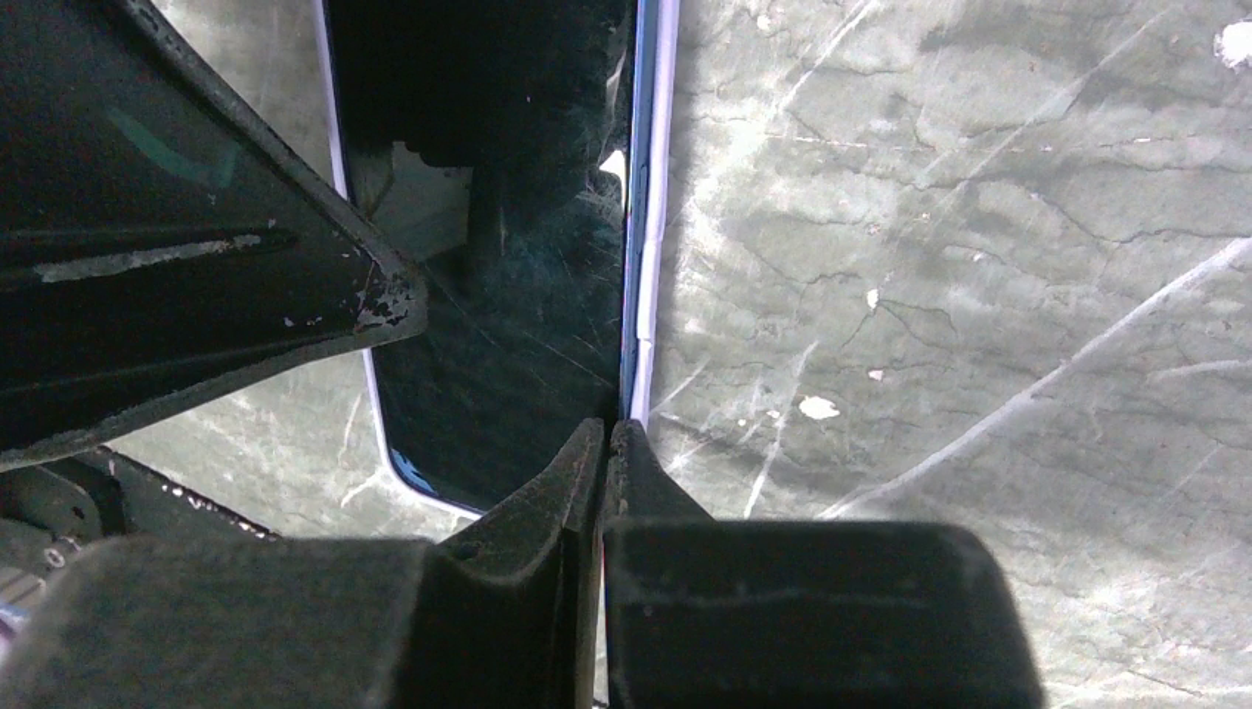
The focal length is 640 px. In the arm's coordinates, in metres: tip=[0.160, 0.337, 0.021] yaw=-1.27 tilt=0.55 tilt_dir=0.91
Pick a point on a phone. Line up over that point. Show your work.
Phone: pixel (502, 139)
Going straight down, the gripper lands at: (635, 401)
Gap right in the image ≈ -0.026 m
Gap up in the image ≈ 0.064 m
Image right, in the arm's axes = (cos(yaw), sin(yaw)) = (cos(-1.27), sin(-1.27)) = (0.296, -0.955)
Image up, in the arm's axes = (-sin(yaw), cos(yaw)) = (0.955, 0.296)
Move = gap right × image right + gap up × image up = -0.026 × (0.296, -0.955) + 0.064 × (0.955, 0.296) = (0.053, 0.044) m
New position = tip + move = (0.160, 0.337) + (0.053, 0.044) = (0.213, 0.381) m
Distance to move = √(0.053² + 0.044²) = 0.069 m
Lined up to begin with (within 0.02 m)? 0.069 ≥ 0.02, so no
